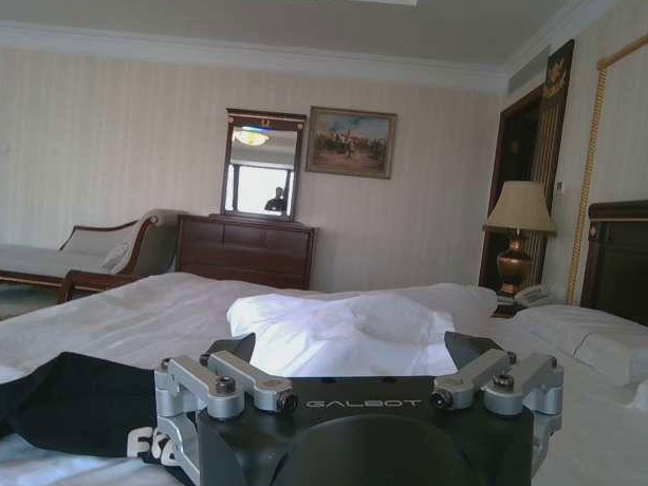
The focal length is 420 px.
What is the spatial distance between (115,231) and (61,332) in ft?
10.084

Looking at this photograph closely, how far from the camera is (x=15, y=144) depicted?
394.0 centimetres

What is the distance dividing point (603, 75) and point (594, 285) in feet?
3.741

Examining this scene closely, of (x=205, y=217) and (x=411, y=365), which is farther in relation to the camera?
(x=205, y=217)

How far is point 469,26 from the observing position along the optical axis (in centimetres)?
304.0

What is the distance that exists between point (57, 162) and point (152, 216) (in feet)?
4.951

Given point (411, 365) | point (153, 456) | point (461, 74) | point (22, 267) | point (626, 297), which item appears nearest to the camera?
point (411, 365)

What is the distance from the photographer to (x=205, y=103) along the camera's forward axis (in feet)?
12.647

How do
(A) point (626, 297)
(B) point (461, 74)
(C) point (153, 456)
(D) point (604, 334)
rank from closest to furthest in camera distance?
1. (C) point (153, 456)
2. (D) point (604, 334)
3. (A) point (626, 297)
4. (B) point (461, 74)

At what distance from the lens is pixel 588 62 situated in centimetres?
237.6

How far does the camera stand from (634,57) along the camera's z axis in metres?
1.977

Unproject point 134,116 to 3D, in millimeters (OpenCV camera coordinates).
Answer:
(-1762, -1177, 3886)

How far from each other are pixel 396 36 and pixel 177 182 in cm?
231.1

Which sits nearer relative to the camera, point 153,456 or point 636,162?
point 153,456

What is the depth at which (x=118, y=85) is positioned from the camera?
3875mm

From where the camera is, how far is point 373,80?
12.404 feet

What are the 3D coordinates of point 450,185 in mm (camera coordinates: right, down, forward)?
(1161, -528, 3805)

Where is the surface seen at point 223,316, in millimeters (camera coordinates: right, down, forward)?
(-314, 230, 1304)

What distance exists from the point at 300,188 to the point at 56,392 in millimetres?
3319

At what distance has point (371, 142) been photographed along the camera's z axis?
3.805 m

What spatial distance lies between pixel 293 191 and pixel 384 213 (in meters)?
0.860

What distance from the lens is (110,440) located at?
588 millimetres

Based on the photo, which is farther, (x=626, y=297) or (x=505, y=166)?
(x=505, y=166)
